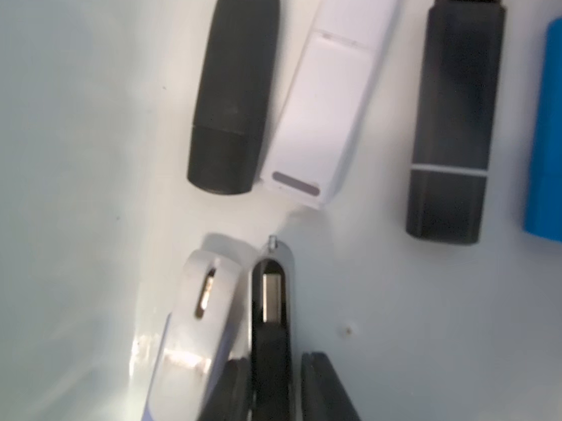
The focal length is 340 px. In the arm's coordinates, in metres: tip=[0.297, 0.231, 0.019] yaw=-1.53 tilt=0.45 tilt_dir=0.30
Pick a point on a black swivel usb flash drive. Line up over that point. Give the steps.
Black swivel usb flash drive: pixel (270, 375)
Going straight down, the gripper lands at: (269, 387)
Error right in the image ≈ 0.001 m
Error up in the image ≈ 0.007 m
Image right, in the arm's axes = (cos(yaw), sin(yaw)) = (cos(-1.53), sin(-1.53)) = (0.041, -0.999)
Image up, in the arm's axes = (-sin(yaw), cos(yaw)) = (0.999, 0.041)
Move = error right · image right + error up · image up = 0.001 · (0.041, -0.999) + 0.007 · (0.999, 0.041) = (0.007, -0.001) m
Goal = tip + move = (0.297, 0.231) + (0.007, -0.001) = (0.304, 0.230) m
Distance to move = √(0.007² + (-0.001)²) = 0.007 m
Lined up already (within 0.02 m)? 0.007 < 0.02, so yes
